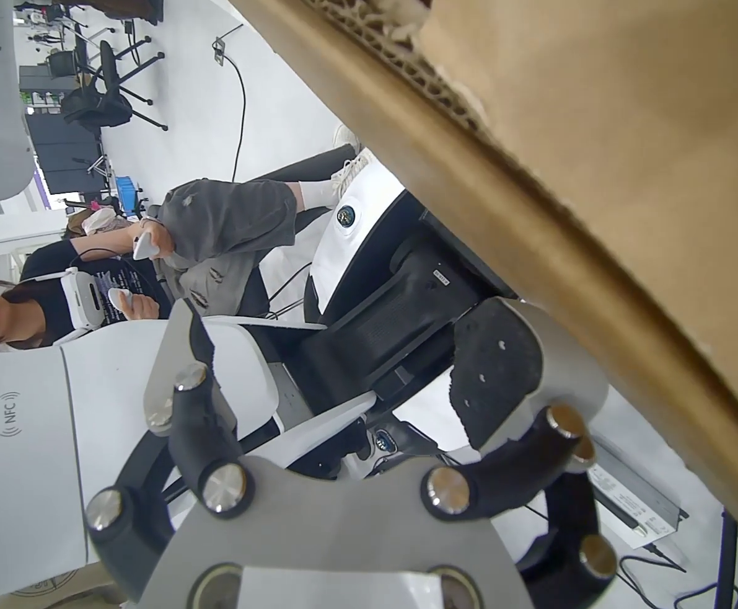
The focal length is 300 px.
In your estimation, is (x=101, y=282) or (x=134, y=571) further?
(x=101, y=282)

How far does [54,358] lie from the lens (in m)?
0.248

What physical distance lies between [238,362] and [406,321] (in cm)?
44.5

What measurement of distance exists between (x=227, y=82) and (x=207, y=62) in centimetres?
28.3

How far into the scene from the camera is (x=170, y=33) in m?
1.749

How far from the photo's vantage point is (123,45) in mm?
2032

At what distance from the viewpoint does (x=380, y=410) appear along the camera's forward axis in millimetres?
747

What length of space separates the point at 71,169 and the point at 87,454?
4.807m

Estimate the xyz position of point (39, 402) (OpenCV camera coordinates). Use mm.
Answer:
(-271, 83, 215)

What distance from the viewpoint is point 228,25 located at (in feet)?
4.342

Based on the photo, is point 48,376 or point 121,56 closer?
point 48,376

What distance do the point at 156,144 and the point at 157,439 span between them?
3299 mm

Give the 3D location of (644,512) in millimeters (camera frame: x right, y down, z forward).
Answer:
(631, 477, 653)

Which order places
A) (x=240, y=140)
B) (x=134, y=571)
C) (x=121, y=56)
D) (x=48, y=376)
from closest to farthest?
(x=134, y=571) → (x=48, y=376) → (x=240, y=140) → (x=121, y=56)

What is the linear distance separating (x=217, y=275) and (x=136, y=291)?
0.307m

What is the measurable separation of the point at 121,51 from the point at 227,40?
1.660 meters

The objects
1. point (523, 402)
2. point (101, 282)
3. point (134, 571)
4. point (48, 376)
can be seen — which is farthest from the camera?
point (101, 282)

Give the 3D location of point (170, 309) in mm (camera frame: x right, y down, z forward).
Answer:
(-629, 18, 894)

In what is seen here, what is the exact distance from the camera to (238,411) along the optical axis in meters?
0.324

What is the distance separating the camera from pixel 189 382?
8.1 cm

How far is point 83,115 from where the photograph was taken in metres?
1.956

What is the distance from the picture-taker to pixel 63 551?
0.206 m

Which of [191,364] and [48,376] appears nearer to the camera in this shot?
[191,364]
